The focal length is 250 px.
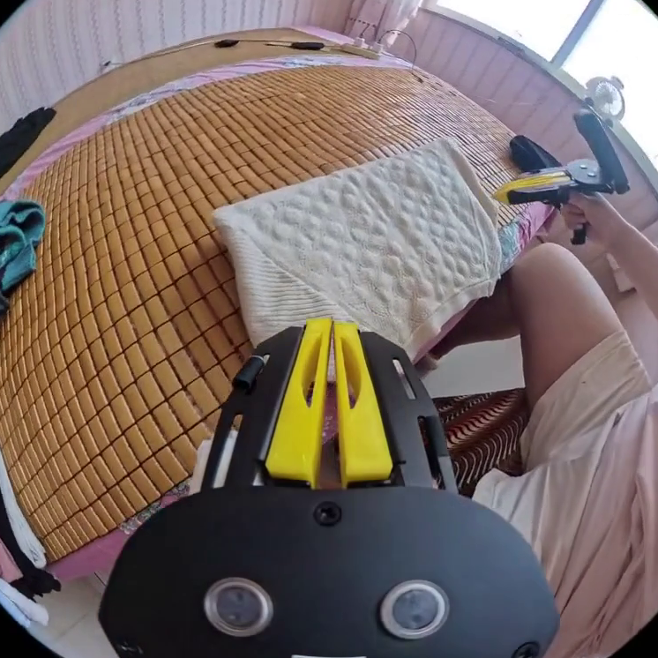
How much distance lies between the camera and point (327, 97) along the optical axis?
539 millimetres

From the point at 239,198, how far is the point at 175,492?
0.438 meters

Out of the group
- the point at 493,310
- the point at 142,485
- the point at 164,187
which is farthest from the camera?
the point at 493,310

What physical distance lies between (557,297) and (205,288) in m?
0.638

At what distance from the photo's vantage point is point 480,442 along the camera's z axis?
0.362m

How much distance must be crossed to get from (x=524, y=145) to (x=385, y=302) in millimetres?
901

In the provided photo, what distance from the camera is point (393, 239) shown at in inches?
14.39

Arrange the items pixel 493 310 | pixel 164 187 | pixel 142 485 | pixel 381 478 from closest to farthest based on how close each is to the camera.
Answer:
pixel 381 478, pixel 142 485, pixel 164 187, pixel 493 310

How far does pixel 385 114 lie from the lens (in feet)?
1.812

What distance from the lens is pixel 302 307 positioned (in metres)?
0.311

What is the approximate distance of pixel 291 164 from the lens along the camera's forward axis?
411 mm

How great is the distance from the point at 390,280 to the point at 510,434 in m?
0.349

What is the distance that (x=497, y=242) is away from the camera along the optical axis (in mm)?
424

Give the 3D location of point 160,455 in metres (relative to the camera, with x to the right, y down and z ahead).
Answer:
(-0.206, 0.156, 0.242)

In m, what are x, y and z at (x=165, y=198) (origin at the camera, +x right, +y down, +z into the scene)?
(-0.294, -0.227, 0.350)

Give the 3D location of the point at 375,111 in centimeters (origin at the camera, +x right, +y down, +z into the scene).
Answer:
(13.1, -63.2, 54.8)

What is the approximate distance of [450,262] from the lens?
378mm

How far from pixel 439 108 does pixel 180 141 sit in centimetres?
90.1

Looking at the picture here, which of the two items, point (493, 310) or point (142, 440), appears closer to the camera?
point (142, 440)

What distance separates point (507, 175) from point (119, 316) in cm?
101.7

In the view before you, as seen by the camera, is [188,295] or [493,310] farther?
[493,310]

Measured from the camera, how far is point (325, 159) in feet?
1.404

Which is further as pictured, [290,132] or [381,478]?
[290,132]
